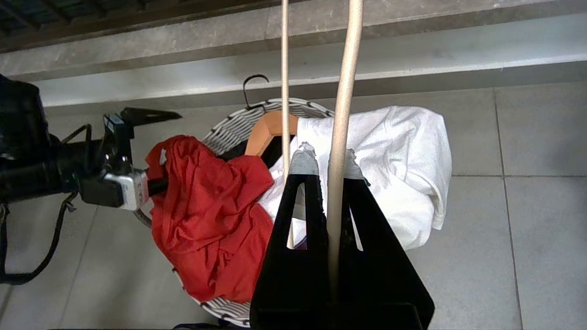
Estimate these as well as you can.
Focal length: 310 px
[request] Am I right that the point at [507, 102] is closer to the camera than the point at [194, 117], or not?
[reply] yep
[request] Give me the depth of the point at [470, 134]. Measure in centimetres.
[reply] 76.9 centimeters
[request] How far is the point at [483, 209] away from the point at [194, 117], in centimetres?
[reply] 90.2 centimeters
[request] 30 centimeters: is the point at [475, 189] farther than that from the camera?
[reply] yep
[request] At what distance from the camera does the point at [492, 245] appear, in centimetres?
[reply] 66.9 centimeters
